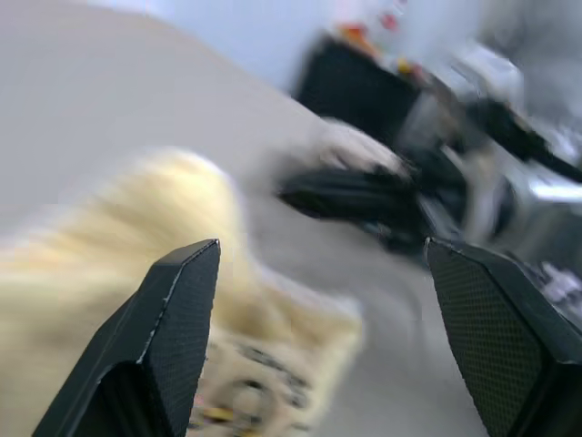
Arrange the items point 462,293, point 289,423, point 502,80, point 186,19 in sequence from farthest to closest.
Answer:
1. point 186,19
2. point 502,80
3. point 289,423
4. point 462,293

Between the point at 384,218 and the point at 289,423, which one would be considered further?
the point at 384,218

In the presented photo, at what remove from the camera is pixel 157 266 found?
3.07 inches

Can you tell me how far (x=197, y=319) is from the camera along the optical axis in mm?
83

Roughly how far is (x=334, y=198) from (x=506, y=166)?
9.3 centimetres

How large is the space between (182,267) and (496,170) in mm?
179

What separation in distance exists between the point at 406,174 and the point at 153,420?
17.7cm

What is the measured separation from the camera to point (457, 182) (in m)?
0.20

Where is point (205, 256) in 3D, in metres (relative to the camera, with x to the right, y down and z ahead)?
(-0.022, 0.010, 0.094)

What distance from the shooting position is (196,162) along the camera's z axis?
0.15 metres

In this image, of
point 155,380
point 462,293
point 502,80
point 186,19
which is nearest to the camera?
point 155,380

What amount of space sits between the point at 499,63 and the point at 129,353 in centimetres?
19.7

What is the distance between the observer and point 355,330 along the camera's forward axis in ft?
0.63

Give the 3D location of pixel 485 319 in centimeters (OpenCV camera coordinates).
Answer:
(4.0, 2.0, 7.3)

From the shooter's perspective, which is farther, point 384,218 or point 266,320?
point 384,218

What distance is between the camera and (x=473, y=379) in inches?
3.06

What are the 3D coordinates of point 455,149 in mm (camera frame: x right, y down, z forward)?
(90, -39, 196)

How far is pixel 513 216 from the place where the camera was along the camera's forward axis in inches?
8.41

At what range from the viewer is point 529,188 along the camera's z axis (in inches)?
8.03

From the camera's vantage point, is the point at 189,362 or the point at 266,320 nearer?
the point at 189,362

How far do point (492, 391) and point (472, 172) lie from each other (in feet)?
0.50

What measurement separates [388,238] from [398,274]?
0.11 meters

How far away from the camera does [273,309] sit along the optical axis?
0.559 feet
